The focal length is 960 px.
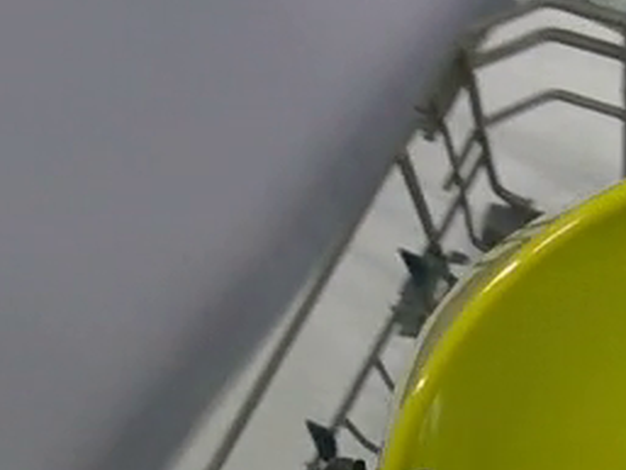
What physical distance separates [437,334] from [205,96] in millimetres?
327

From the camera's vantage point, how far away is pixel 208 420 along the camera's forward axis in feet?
1.688

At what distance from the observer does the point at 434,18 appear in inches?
22.08

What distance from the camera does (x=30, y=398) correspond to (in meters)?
0.432

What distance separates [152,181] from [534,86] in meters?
0.218

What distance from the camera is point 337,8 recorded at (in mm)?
488

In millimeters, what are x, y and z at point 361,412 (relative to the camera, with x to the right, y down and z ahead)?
(23, 85, 451)

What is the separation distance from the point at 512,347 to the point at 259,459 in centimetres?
33.7

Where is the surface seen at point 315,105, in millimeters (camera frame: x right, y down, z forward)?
(3, -65, 508)

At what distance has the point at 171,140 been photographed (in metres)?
0.435

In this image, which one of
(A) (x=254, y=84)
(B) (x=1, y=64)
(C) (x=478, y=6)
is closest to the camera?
(B) (x=1, y=64)

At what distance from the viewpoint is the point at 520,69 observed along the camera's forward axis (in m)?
0.534

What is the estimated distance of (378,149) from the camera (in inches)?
21.81

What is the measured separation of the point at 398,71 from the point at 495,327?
0.405 meters

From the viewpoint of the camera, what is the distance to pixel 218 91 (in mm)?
446

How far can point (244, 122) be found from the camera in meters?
0.469

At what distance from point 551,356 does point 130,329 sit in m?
0.327

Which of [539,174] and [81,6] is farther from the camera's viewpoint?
[539,174]

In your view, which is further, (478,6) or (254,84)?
(478,6)

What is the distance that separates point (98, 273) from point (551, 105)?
0.251 meters

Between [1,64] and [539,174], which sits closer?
[1,64]

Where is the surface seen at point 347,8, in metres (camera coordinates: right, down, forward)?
(0.019, -0.111, 0.496)

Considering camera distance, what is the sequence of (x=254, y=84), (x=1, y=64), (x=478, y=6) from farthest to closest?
1. (x=478, y=6)
2. (x=254, y=84)
3. (x=1, y=64)
